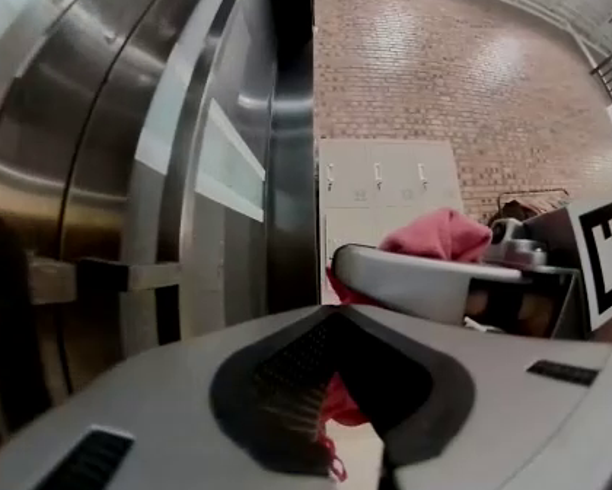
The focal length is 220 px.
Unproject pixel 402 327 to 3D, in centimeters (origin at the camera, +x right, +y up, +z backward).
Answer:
(4.0, -3.6, -8.8)

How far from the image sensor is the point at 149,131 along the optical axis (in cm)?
26.0

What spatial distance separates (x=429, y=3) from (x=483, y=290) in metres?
3.987

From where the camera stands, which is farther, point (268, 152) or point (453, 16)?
point (453, 16)

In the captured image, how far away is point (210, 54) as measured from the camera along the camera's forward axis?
26.5 centimetres

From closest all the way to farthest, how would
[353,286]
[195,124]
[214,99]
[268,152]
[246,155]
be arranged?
[353,286]
[195,124]
[214,99]
[246,155]
[268,152]

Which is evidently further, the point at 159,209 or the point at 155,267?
the point at 159,209

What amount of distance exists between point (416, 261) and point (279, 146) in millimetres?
1062

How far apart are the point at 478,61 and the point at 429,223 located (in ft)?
10.489

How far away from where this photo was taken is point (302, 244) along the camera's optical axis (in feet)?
3.313

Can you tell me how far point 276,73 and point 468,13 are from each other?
346.6cm

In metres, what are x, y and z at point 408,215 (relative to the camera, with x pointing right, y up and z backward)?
(0.584, 0.156, -1.166)

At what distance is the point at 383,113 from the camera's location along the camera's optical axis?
5.291 ft

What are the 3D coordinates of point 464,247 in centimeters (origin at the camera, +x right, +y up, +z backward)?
(10.2, -0.5, -12.4)

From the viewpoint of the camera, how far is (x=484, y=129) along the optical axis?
1581 mm

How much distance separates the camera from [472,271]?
0.313 ft

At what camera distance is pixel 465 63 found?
1581 mm

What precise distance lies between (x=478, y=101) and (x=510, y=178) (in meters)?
0.891

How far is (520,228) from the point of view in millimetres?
124

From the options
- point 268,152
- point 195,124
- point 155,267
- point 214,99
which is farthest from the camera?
point 268,152

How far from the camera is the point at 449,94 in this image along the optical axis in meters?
1.596

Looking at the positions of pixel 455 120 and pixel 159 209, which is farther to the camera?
pixel 455 120

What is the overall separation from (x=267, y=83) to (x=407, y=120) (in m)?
1.345
